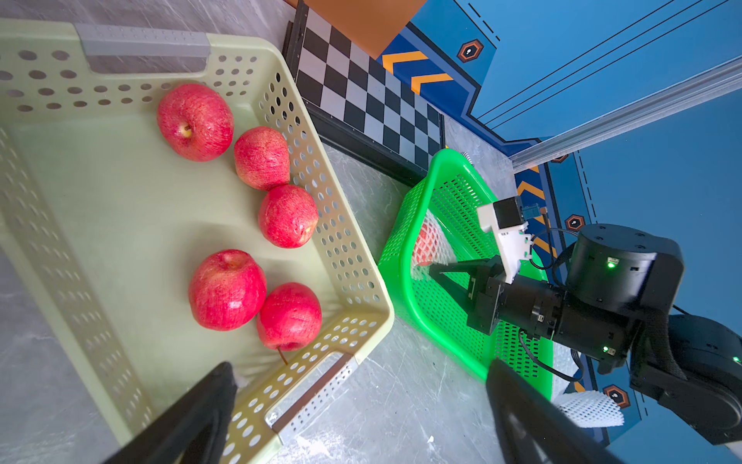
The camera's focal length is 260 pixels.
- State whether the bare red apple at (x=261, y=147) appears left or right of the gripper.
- left
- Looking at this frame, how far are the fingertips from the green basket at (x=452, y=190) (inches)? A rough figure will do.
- 16 inches
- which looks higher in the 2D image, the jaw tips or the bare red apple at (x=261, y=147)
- the bare red apple at (x=261, y=147)
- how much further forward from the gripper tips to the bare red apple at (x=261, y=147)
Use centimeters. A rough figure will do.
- 19 centimeters
